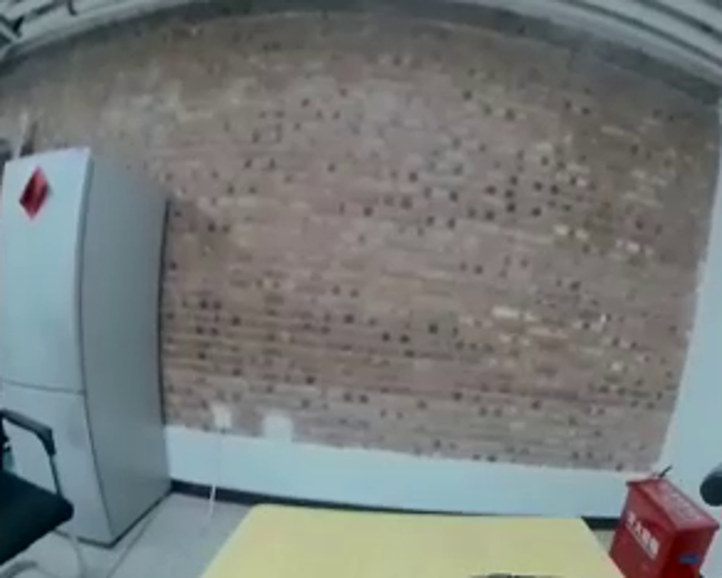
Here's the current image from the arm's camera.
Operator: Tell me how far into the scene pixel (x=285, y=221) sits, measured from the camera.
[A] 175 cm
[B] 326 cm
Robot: [A]
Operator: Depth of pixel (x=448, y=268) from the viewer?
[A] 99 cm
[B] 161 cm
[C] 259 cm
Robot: [B]
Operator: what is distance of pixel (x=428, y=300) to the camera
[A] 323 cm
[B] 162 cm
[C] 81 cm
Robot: [B]
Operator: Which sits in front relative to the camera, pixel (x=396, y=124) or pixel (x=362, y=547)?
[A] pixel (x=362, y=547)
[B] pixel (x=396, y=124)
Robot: [A]
